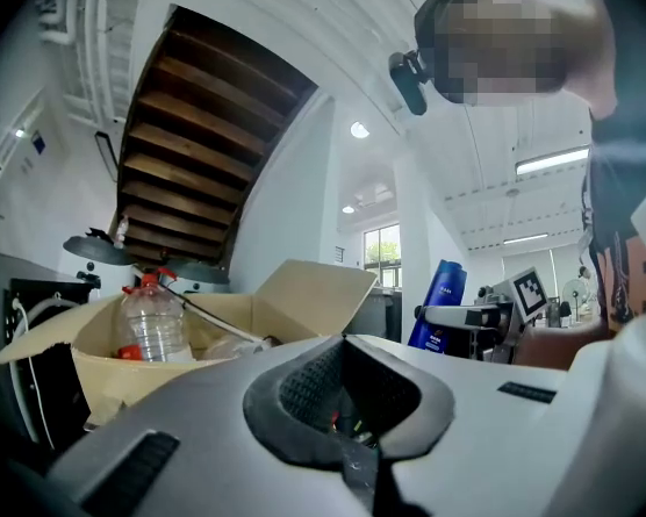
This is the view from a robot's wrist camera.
<question>Figure out the depth difference between the surface at (x=229, y=201) and the closer surface at (x=294, y=185)
No need to be exact. Say it as you would aloud.</question>
<answer>Forty-five centimetres.</answer>
<question>Am I right that the surface at (x=483, y=155) is closer to the camera than the surface at (x=394, y=121), or not?</question>
<answer>No.</answer>
<question>Which is the closer of the two, the surface at (x=308, y=288) or the surface at (x=191, y=143)?</question>
<answer>The surface at (x=308, y=288).</answer>
<question>How far back from the lens is the surface at (x=205, y=159)? No need to be exact. Say it as you would aloud.</question>
<answer>One hundred twenty-five centimetres.</answer>
<question>Kindly provide the distance between the surface at (x=394, y=121) and the surface at (x=191, y=143). No need to be exact. Say it as you would aloud.</question>
<answer>One hundred seventy-six centimetres.</answer>
<question>what is distance between the surface at (x=483, y=155) and the surface at (x=308, y=288)
No need to be exact. Say it as you would aloud.</question>
<answer>Two hundred fifty-three centimetres.</answer>
